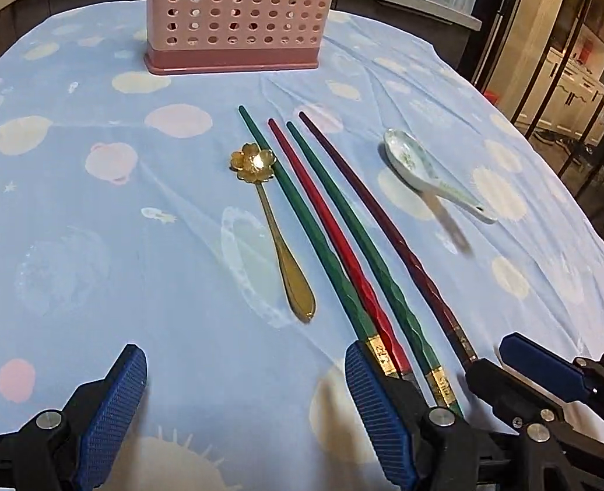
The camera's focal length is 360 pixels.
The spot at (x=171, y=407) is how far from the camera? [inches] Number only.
4.8
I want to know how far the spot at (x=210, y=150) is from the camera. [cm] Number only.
22.5
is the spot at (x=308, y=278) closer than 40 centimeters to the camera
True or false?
True
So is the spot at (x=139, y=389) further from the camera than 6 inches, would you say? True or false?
False
